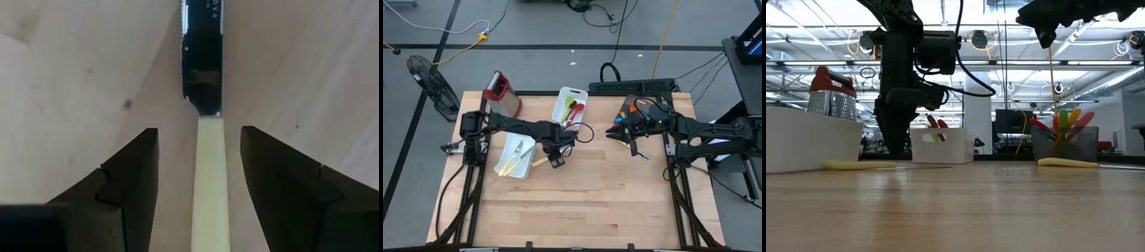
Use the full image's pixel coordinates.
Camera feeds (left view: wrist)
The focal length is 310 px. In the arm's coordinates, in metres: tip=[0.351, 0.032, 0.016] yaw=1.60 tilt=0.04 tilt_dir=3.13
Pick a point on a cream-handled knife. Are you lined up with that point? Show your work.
Cream-handled knife: at (205, 52)
Where the gripper would land: (193, 119)
Offset right in the picture ≈ 0.003 m
Offset up in the picture ≈ 0.028 m
Picture right, in the arm's axes = (cos(yaw), sin(yaw)) = (cos(1.60), sin(1.60)) = (-0.029, 1.000)
Picture up, in the arm's axes = (-sin(yaw), cos(yaw)) = (-1.000, -0.029)
Move = offset right · picture right + offset up · picture up = 0.003 · (-0.029, 1.000) + 0.028 · (-1.000, -0.029) = (-0.028, 0.002) m
New position = tip + move = (0.351, 0.032) + (-0.028, 0.002) = (0.323, 0.034) m
Distance to move = √((-0.028)² + 0.002²) = 0.028 m
Lined up (within 0.02 m)? 0.028 ≥ 0.02, so no
